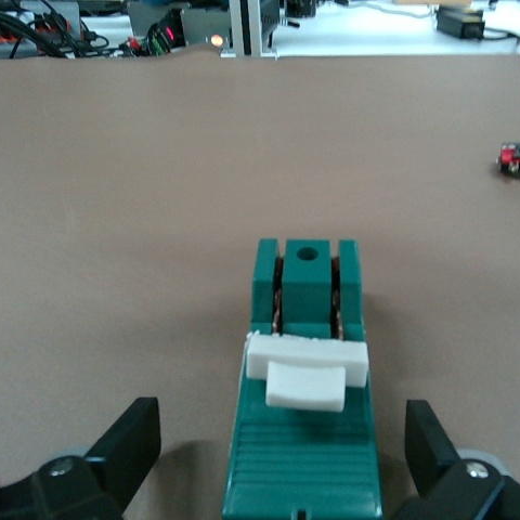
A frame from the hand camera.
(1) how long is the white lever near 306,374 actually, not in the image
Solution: 1.5 inches
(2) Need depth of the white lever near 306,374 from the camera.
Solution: 4.9 inches
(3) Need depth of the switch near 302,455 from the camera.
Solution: 4.7 inches
